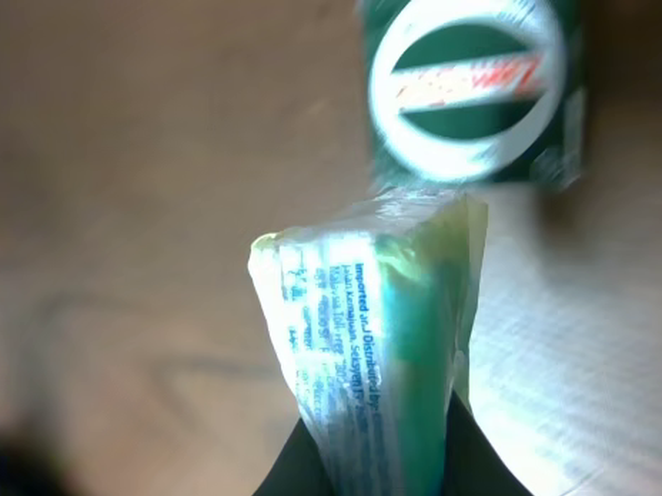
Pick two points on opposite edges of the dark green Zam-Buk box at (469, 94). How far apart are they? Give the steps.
True size: about 6.4 cm
Edges: (368, 94), (585, 94)
Size in the image = 585 - 368 = 217 px
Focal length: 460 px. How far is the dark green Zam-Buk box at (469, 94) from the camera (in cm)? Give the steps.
Distance from the camera = focal length * true size / size in the image = 460 * 6.4 / 217 = 13.6 cm
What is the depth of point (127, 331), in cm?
27.8
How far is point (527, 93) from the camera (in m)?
0.128
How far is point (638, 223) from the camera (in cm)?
14.4
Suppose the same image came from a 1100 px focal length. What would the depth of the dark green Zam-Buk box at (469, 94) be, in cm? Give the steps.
Distance from the camera = focal length * true size / size in the image = 1100 * 6.4 / 217 = 32.4 cm
